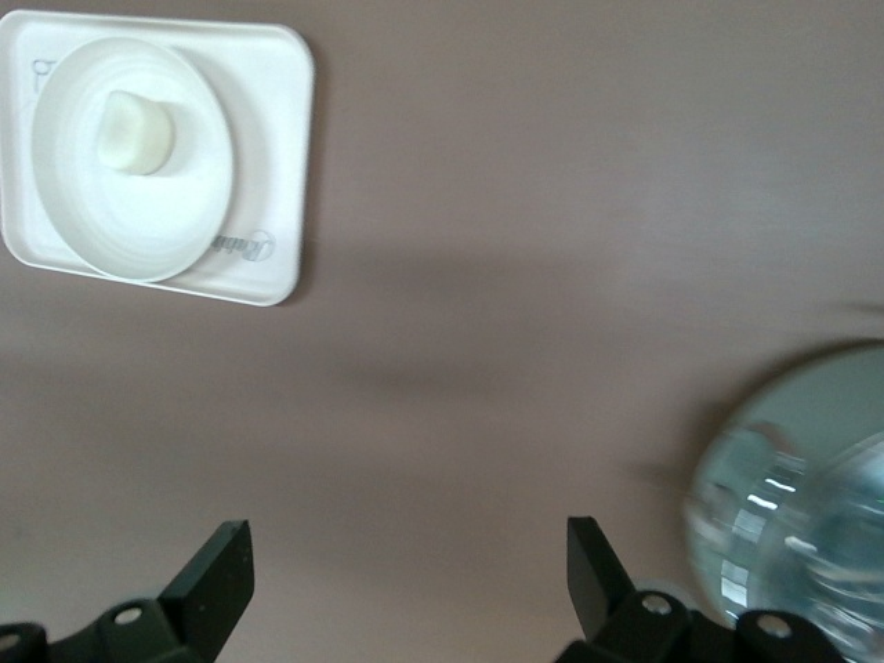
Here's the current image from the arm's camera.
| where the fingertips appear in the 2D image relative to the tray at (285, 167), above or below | below |
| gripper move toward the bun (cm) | 23.2 to the left, 18.9 up, 27.8 forward |
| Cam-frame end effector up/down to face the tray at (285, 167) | up |
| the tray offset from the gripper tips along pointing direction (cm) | 28.8 |
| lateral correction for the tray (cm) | 11.6 to the left |
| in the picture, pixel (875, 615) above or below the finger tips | below |
